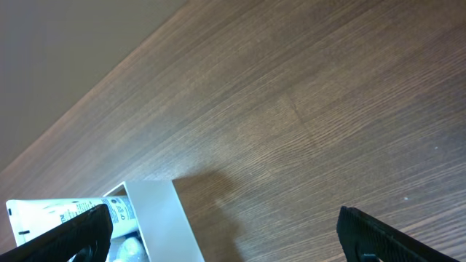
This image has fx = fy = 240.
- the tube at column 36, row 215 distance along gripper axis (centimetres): 11
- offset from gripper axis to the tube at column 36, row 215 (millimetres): 196 to the left / 105 down
